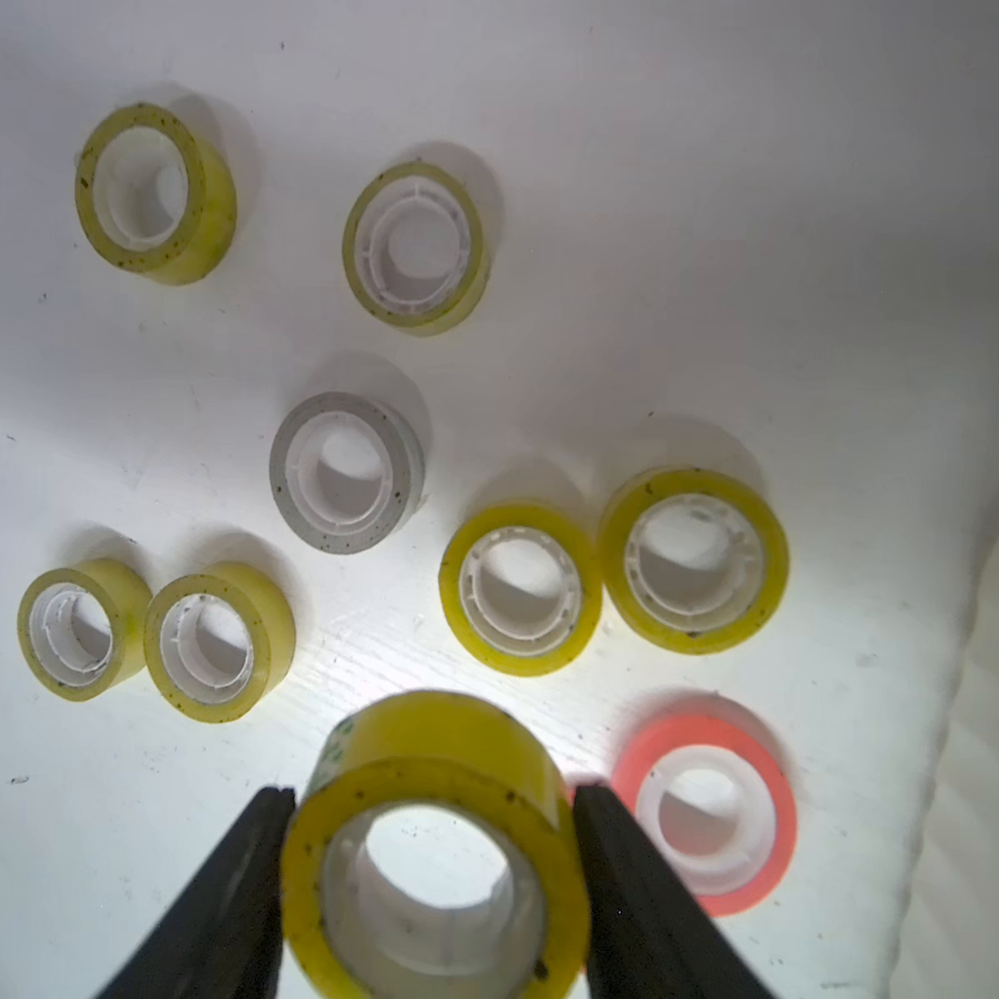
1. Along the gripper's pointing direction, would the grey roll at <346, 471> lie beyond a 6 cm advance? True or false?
True
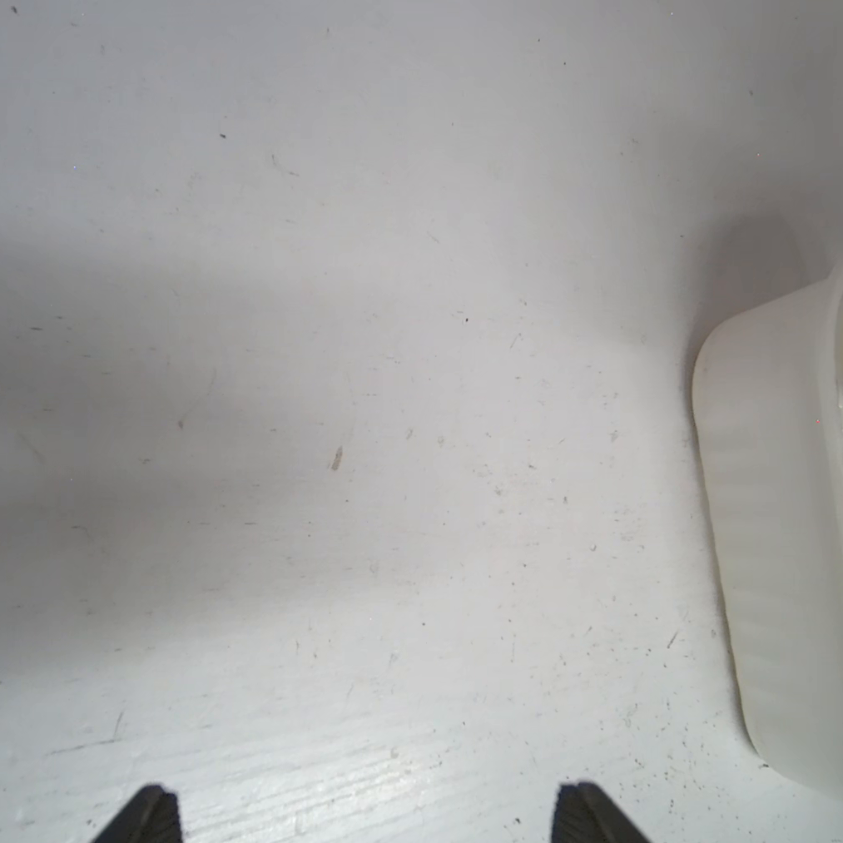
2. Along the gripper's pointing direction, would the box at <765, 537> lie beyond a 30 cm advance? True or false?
False
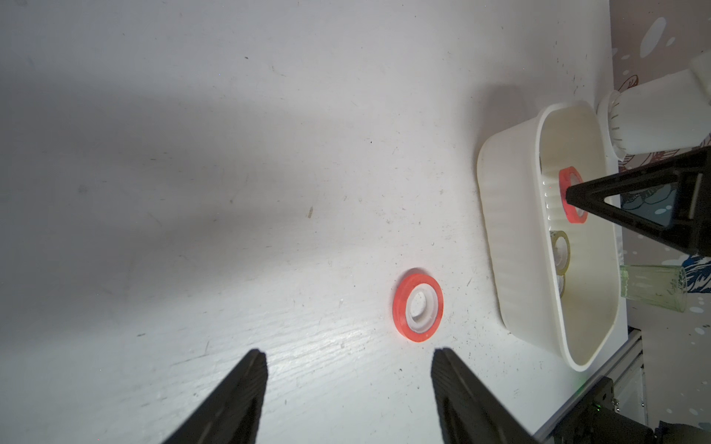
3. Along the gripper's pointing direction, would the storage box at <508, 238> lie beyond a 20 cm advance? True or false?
False
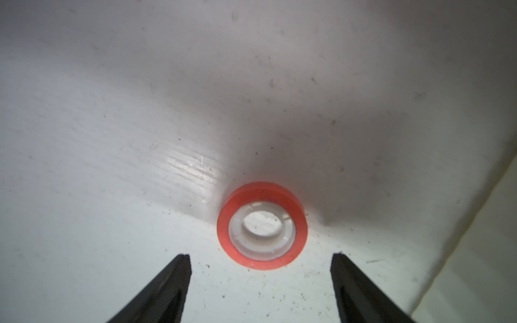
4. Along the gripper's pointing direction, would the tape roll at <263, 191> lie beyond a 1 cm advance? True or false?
True
